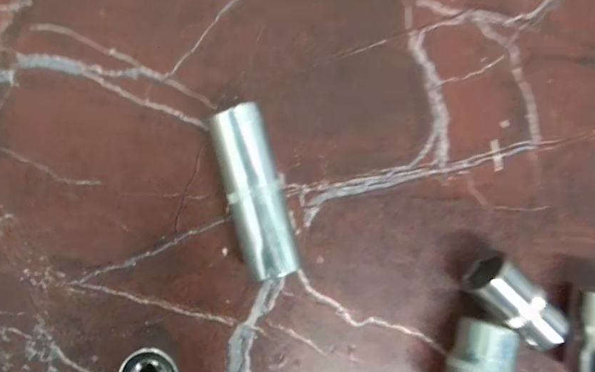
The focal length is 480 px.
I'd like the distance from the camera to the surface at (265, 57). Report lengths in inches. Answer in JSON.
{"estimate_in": 6.1}
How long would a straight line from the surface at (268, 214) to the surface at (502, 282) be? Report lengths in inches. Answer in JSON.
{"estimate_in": 2.8}
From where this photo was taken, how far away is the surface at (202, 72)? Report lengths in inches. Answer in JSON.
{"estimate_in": 5.9}
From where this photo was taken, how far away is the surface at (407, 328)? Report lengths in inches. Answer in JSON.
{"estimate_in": 6.5}
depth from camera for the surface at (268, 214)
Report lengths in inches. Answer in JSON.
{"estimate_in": 5.5}
